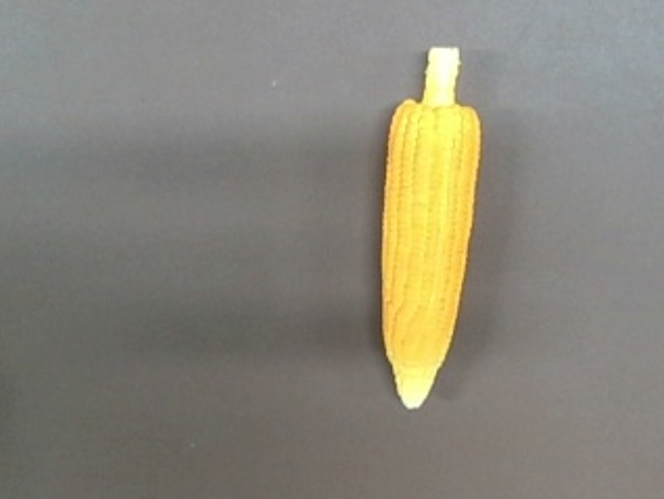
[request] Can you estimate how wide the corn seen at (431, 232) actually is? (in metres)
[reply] 0.050 metres
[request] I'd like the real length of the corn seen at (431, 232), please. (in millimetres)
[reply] 211 millimetres
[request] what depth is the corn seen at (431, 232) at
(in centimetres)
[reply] 44.2 centimetres
